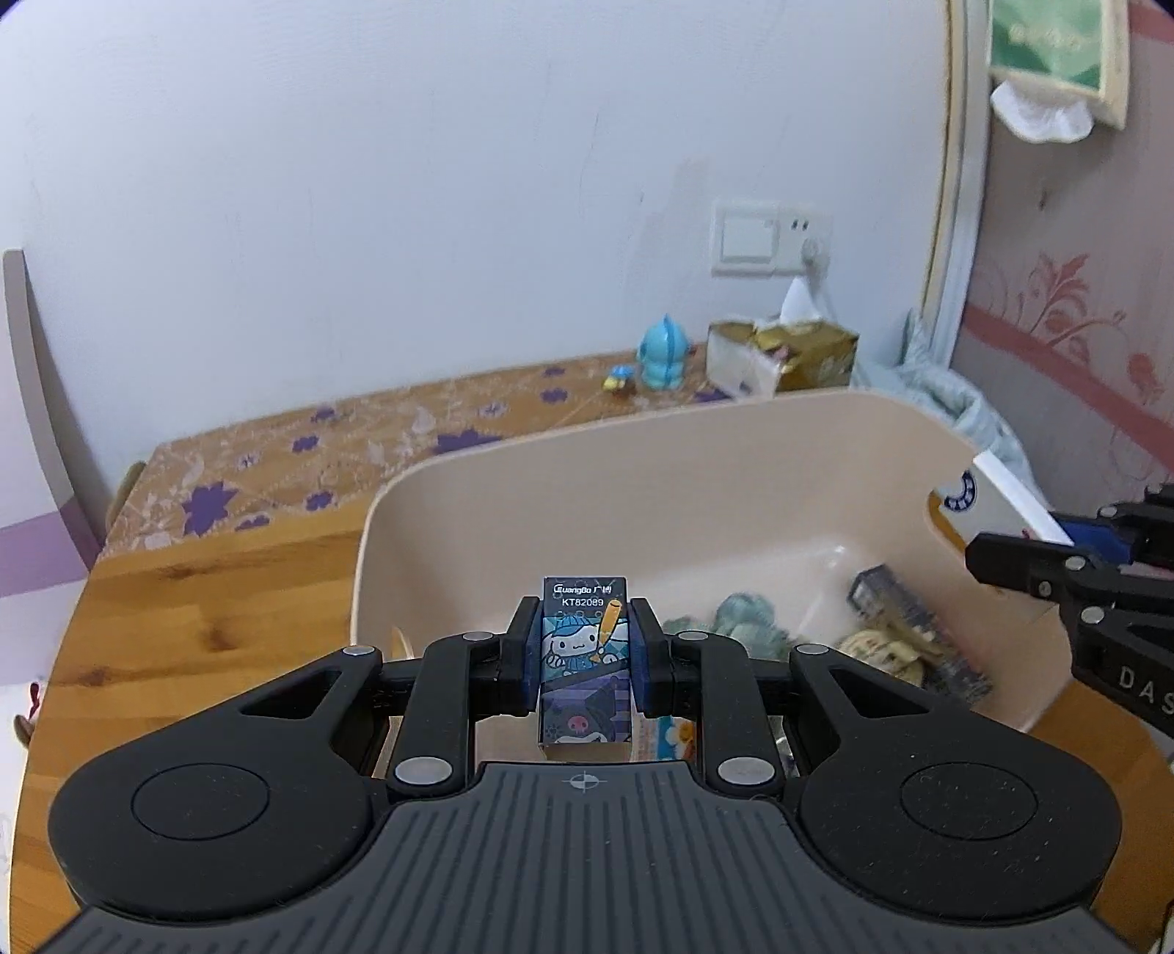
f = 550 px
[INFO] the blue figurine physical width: 1.9 inches
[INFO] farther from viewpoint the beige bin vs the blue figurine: the blue figurine
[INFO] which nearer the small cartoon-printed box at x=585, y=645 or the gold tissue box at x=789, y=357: the small cartoon-printed box
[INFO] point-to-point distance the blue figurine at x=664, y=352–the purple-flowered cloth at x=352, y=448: 12.2 inches
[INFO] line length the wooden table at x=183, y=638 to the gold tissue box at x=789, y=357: 21.4 inches
